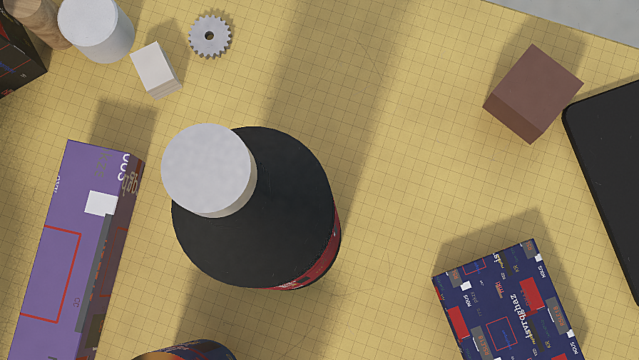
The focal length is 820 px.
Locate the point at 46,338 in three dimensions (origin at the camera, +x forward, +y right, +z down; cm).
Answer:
(52.4, -17.5, 10.2)

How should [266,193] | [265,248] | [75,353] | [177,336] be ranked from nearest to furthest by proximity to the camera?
[266,193]
[265,248]
[75,353]
[177,336]

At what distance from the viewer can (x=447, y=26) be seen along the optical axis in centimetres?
58.3

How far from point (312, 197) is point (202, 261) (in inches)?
2.29

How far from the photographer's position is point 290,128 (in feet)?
1.896

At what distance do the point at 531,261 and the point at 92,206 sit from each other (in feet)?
0.945

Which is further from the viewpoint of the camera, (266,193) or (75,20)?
(75,20)

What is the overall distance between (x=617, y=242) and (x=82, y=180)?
358mm

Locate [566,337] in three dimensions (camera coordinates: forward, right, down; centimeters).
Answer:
(52.3, 15.8, 10.0)

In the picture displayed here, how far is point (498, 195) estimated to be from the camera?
56.4cm

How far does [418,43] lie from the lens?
0.582 m

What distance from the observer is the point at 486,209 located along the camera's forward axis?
563 millimetres

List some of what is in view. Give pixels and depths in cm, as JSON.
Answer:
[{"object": "cylinder", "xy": [39, 20], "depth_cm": 53.7}, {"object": "bottle", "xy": [251, 206], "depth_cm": 29.9}, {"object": "block", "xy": [155, 71], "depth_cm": 56.1}]

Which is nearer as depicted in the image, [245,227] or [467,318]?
[245,227]

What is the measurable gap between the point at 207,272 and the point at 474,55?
28.9 cm

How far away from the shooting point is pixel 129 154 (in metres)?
0.539

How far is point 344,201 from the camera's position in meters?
0.569

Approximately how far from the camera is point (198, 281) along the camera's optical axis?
566mm
